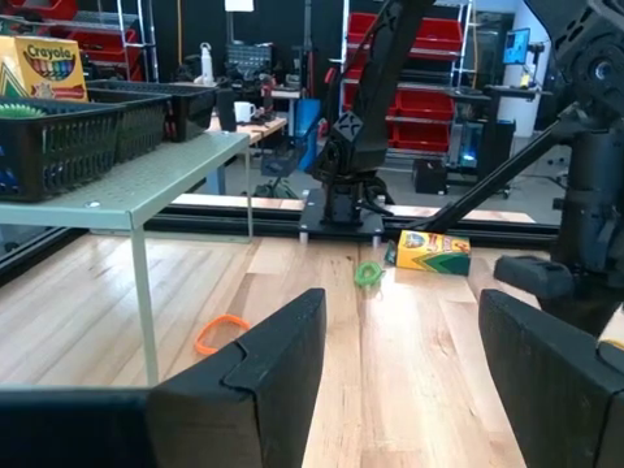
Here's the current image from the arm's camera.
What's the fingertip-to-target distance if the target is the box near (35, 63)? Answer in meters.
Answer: Close to 0.421 meters.
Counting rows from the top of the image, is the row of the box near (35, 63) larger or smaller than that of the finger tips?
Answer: The row number is smaller for the box near (35, 63).
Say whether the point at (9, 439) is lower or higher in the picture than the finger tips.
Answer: In the picture, the point at (9, 439) appears lower than the finger tips.
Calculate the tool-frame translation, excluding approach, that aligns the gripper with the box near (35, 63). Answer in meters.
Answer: You'd move 0.296 meters left and 0.074 meters up.
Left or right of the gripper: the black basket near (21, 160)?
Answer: It's left for the black basket near (21, 160).
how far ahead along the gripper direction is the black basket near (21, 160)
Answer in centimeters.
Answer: I'd say 14.9 centimeters.
